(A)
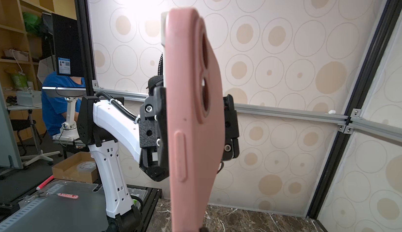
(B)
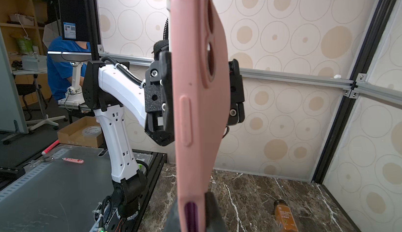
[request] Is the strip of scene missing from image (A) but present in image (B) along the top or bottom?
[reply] Bottom.
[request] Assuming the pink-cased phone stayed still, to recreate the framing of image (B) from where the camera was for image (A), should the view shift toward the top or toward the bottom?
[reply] Toward the bottom.
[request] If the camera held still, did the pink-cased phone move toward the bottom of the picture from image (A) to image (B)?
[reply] No.
